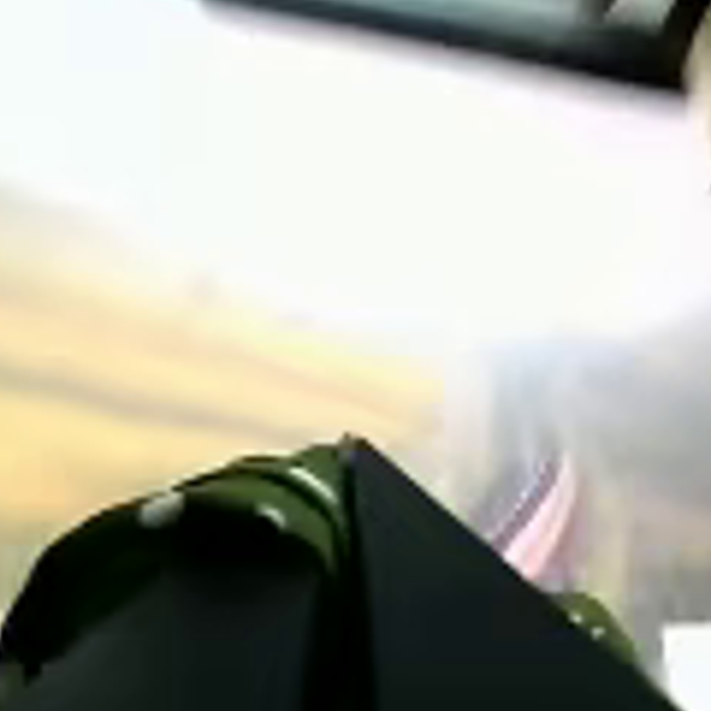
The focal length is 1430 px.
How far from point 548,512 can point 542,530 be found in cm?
1.5

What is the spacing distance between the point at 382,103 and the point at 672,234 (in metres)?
0.246

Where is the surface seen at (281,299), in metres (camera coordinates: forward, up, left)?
(0.838, 0.033, 0.044)

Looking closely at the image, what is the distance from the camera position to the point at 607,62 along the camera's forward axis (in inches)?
45.89

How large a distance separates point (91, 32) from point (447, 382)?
1.031 ft

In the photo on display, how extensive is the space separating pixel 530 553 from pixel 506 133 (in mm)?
351

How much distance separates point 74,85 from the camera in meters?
0.856

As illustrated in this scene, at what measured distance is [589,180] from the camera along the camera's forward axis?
3.462 feet

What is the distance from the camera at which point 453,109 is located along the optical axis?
1.026 m

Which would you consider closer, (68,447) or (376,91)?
(68,447)

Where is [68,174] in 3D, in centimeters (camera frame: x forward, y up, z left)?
(81.3, 10.4, 16.6)

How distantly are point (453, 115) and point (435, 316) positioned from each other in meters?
0.197

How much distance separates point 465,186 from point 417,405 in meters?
0.205

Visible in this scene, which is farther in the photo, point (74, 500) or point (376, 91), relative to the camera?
point (376, 91)

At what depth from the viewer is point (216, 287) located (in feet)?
2.684

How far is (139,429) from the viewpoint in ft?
2.419

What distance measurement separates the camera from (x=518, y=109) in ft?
3.495

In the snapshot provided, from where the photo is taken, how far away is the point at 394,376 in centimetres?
84.8

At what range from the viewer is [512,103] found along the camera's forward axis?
1066mm

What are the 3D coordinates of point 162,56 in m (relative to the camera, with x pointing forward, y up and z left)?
(0.909, 0.194, 0.124)
